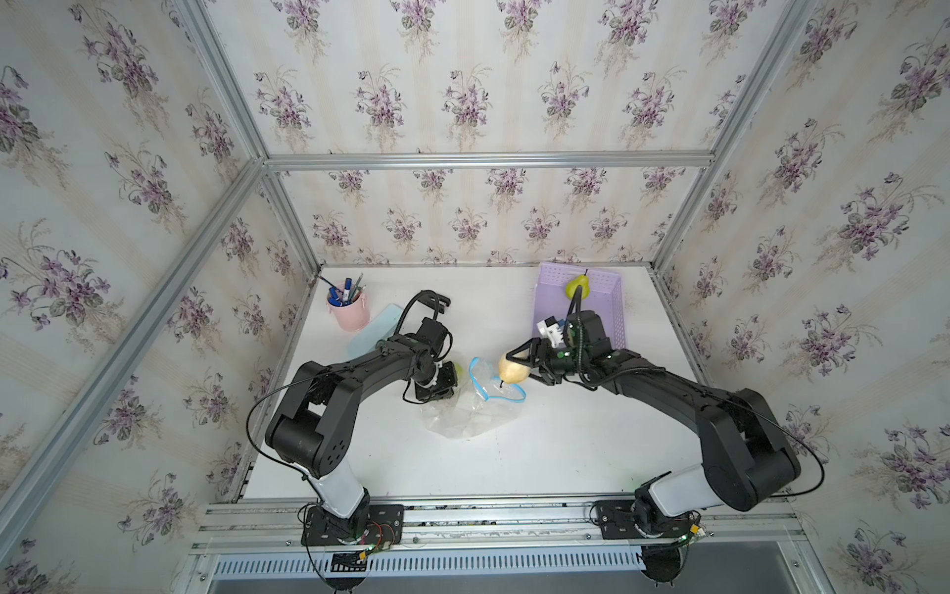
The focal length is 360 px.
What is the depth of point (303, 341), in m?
1.054
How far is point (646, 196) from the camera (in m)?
1.092
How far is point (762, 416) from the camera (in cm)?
46.1
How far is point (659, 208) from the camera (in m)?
1.102
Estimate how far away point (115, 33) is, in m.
0.581
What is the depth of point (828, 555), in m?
0.696
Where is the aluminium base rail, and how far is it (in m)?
(753, 536), 0.742 m
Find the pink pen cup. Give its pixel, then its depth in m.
(353, 316), 1.028 m
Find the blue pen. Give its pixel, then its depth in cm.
(348, 281), 101.7 cm
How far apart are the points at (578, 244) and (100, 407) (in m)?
1.179
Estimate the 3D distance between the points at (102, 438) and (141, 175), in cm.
43.7
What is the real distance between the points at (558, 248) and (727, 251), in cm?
47.5
